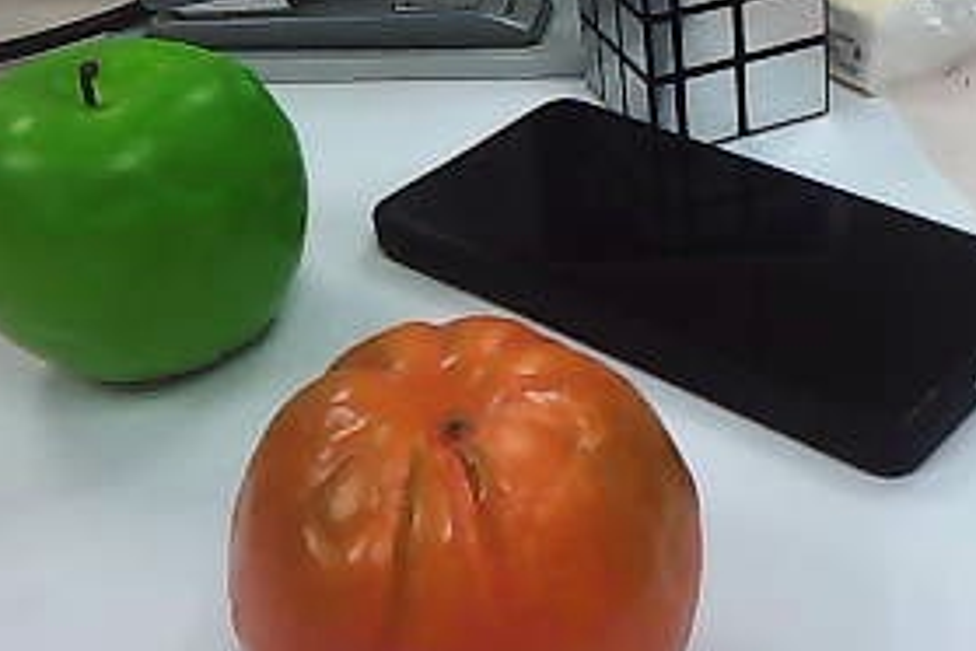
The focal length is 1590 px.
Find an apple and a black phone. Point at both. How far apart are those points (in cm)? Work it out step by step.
Apple: at (120, 180), depth ≈ 34.2 cm
Black phone: at (851, 320), depth ≈ 36.4 cm
Difference across the image ≈ 16.2 cm
Depth difference = 36.4 - 34.2 = 2.2 cm
Total distance = √(difference across the image² + depth difference²) = √(16.2² + 2.2²) = 16.3 cm
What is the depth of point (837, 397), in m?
0.34
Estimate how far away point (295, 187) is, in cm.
37.8
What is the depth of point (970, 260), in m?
0.38
